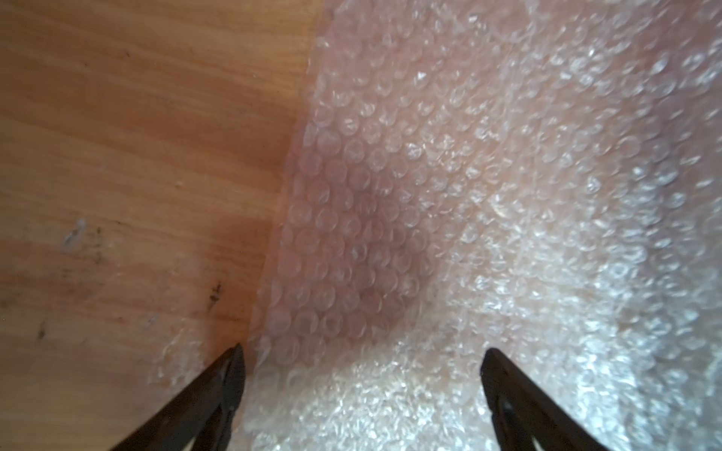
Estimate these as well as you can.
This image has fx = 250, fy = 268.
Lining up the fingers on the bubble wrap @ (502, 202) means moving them 2.4 inches right and 1.7 inches up.
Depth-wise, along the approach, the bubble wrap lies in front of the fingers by 1.6 inches.
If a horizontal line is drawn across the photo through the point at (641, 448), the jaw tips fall above it.
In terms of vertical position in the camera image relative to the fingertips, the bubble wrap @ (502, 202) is further up.
